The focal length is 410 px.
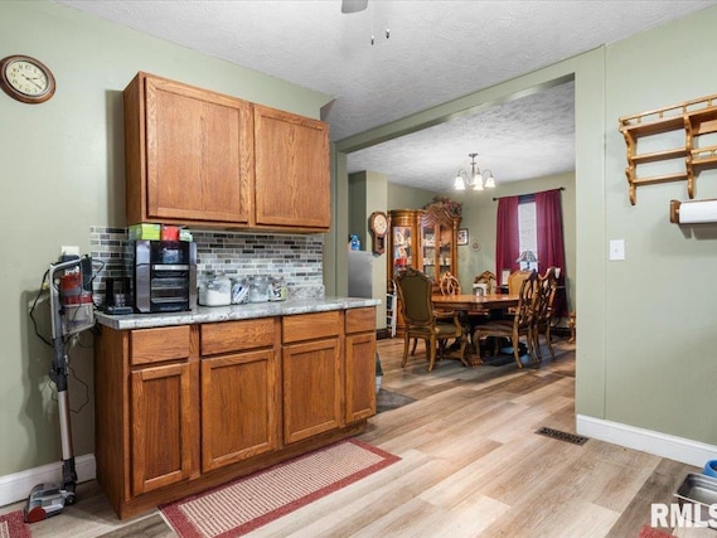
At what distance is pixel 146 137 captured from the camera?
212 centimetres

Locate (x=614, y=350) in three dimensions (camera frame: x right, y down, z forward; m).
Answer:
(1.59, 0.51, 2.59)

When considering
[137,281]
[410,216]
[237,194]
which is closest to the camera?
[137,281]

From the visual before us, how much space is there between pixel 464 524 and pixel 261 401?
1115mm

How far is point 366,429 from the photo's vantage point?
9.16 ft

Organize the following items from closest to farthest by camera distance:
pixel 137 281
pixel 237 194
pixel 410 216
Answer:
pixel 137 281 → pixel 237 194 → pixel 410 216

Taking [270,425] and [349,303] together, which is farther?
[349,303]

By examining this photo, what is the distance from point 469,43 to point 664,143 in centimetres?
127

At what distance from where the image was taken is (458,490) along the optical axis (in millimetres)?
2017

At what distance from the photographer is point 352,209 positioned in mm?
6562

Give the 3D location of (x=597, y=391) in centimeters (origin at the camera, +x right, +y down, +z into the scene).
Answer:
(153, 78, 266)

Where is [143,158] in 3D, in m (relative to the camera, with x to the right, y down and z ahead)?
(-1.12, -0.58, 2.11)

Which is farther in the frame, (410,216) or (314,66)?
(410,216)

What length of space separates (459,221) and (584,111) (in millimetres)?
5023

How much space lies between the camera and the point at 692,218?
7.15 ft

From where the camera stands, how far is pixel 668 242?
2377 millimetres

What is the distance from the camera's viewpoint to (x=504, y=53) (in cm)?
268

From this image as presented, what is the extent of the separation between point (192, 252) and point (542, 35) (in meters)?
2.41

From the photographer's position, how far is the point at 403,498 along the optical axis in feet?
6.39

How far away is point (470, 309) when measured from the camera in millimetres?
4483

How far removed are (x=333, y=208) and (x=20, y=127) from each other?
271cm

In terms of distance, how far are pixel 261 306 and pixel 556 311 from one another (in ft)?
18.2

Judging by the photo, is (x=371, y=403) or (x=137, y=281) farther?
(x=371, y=403)
